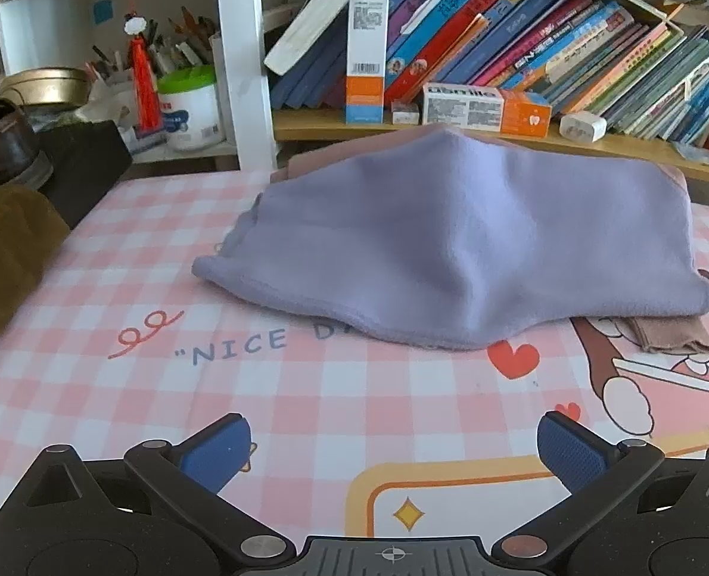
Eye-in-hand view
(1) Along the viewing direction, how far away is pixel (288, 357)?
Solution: 10.7 inches
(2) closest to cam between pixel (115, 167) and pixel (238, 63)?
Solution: pixel (238, 63)
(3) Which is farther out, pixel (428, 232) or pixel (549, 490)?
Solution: pixel (428, 232)
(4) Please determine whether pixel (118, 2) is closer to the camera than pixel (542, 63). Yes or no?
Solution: no
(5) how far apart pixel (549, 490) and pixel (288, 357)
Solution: 6.7 inches
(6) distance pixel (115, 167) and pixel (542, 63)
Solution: 21.2 inches
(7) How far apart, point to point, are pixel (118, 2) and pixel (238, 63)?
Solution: 18.3 inches
